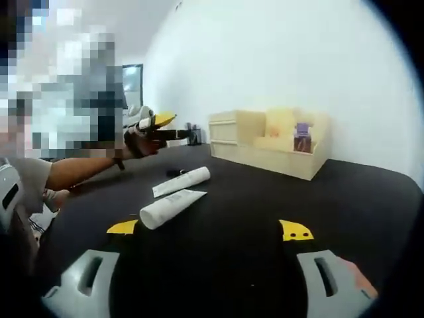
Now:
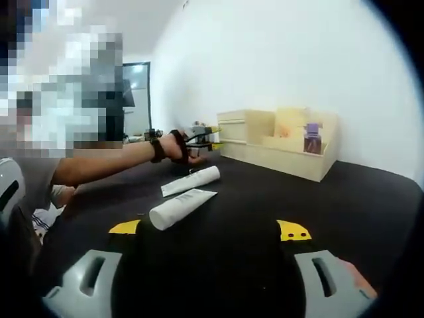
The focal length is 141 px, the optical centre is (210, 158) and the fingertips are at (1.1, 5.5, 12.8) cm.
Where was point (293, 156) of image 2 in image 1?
[283, 155]
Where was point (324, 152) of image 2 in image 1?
[314, 150]
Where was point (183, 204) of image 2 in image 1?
[173, 204]
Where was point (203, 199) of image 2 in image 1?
[192, 199]
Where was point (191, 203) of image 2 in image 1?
[180, 203]
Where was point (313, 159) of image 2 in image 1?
[303, 158]
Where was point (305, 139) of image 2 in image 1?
[295, 138]
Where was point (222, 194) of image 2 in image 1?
[212, 194]
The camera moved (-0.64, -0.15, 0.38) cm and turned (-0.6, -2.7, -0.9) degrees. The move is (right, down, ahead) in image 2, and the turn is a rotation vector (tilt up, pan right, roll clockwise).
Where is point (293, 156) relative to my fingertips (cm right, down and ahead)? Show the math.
Same point in image 1: (283, 155)
Lens distortion: too large to triangulate
Depth ≈ 25.6 cm
Right of the camera ≈ 17.1 cm
Down from the camera ≈ -0.4 cm
From the fingertips = (right, down, depth) − fingertips = (17.1, -0.4, 25.6) − (1.1, 5.5, 12.8) = (16.0, -5.9, 12.8) cm
Between the fingers? no
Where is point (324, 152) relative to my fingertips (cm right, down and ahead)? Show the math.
Same point in image 1: (314, 150)
Lens distortion: too large to triangulate
Depth ≈ 19.3 cm
Right of the camera ≈ 20.8 cm
Down from the camera ≈ -1.2 cm
From the fingertips = (right, down, depth) − fingertips = (20.8, -1.2, 19.3) − (1.1, 5.5, 12.8) = (19.7, -6.7, 6.5) cm
Between the fingers? no
